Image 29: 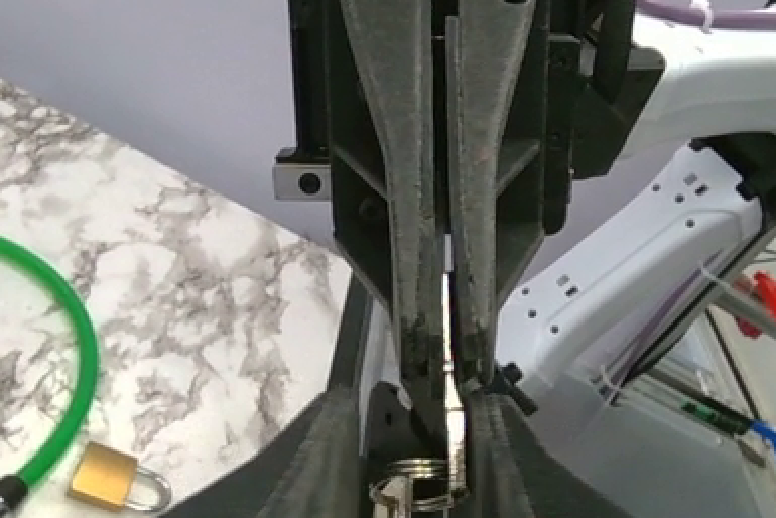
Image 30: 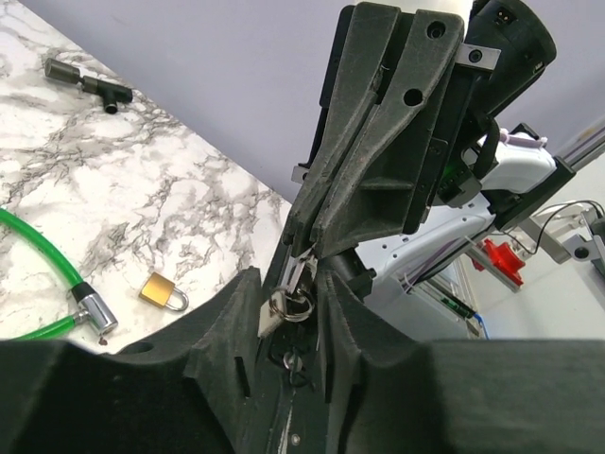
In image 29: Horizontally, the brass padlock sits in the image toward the left.
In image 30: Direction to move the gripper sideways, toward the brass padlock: left.
